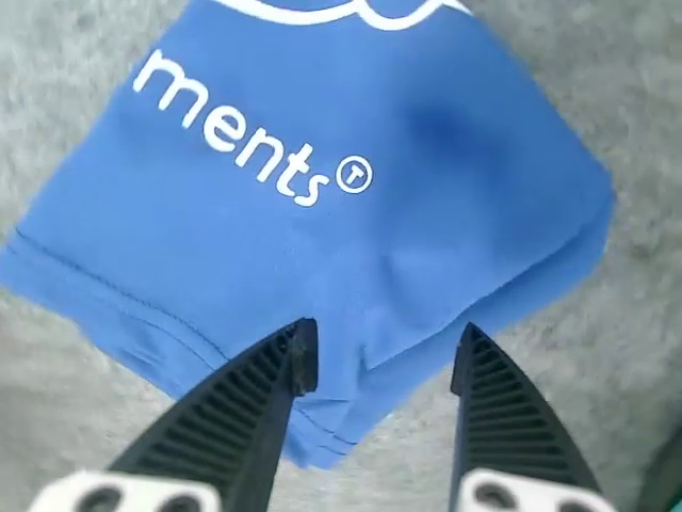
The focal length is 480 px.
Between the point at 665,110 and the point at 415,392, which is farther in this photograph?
the point at 415,392

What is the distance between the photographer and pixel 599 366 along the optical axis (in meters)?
0.20

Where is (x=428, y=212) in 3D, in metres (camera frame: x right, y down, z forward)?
(0.029, -0.017, 0.181)

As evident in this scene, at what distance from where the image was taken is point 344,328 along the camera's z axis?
196 millimetres

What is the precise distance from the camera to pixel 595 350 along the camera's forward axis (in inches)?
7.77

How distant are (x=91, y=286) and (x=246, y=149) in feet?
0.28

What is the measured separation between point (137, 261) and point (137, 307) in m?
0.02

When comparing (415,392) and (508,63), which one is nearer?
(508,63)

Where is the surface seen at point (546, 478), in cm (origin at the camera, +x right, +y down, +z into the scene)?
(3.2, 3.6, 7.9)

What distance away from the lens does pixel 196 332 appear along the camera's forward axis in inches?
7.81

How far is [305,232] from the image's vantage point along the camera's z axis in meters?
0.18

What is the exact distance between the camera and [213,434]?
8.9cm

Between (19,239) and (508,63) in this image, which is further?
(19,239)

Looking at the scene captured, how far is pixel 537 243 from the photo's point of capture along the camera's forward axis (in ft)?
0.60

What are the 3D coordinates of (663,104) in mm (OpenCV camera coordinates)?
(109, -53, 168)

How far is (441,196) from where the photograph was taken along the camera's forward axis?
0.587 ft

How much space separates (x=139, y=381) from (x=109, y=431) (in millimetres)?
32

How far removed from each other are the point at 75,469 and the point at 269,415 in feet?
0.61

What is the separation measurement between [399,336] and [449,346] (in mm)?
21

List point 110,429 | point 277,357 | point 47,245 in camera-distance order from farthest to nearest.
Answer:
point 110,429 > point 47,245 > point 277,357

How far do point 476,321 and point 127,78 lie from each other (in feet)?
0.52

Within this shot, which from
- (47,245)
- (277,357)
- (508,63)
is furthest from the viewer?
(47,245)

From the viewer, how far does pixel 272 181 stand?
0.18 metres
